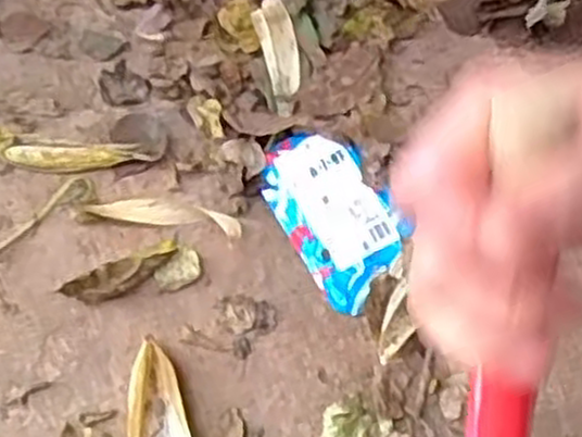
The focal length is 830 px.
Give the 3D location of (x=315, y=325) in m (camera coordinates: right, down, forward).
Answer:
(0.029, 0.126, 0.976)

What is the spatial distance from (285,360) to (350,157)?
0.253m

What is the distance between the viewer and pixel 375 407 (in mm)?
930

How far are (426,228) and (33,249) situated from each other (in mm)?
879

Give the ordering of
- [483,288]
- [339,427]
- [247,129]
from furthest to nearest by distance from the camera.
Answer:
[247,129], [339,427], [483,288]

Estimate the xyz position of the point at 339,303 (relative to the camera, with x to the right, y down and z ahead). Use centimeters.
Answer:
(5.7, 10.0, 97.3)

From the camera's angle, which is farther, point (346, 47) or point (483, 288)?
point (346, 47)

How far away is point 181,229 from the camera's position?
101.8 centimetres

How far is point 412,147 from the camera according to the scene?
0.721 feet

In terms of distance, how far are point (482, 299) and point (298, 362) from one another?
0.761 m

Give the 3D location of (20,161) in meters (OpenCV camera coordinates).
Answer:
(-0.324, -0.066, 1.061)

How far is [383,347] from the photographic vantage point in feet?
3.073

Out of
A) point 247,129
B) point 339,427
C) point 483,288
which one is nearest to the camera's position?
point 483,288

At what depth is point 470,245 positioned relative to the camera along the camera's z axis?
0.213m

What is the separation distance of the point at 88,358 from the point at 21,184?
0.769 ft

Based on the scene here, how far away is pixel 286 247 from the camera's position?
101.4 cm

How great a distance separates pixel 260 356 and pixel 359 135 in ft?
0.945

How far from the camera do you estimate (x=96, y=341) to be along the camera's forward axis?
3.259 feet

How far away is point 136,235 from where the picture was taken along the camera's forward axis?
1.023 m

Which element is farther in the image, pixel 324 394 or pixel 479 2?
pixel 479 2

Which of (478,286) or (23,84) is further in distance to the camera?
(23,84)

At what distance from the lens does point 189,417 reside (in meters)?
0.946

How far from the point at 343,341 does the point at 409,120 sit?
0.295 metres
